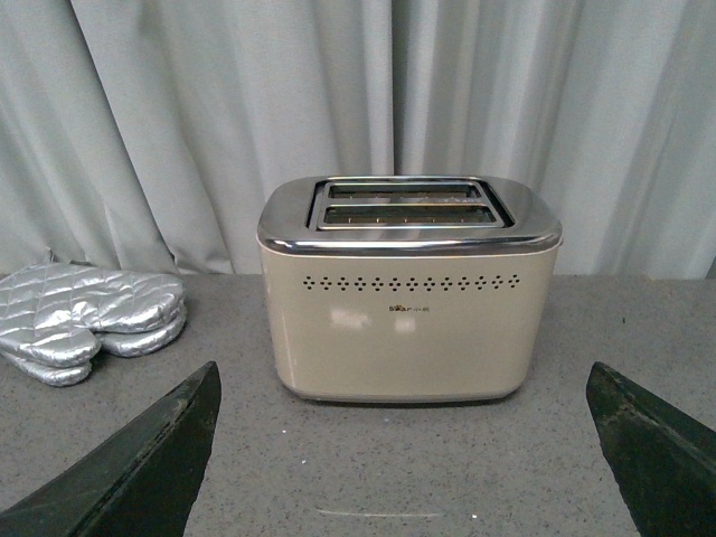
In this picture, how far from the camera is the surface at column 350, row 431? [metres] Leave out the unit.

0.406

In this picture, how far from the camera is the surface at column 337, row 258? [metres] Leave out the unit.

0.333

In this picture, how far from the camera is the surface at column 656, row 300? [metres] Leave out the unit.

0.582

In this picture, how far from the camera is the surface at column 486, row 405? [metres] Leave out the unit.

0.431

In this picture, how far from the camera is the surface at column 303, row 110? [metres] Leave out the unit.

0.515

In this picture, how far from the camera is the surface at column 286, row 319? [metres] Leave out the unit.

0.375

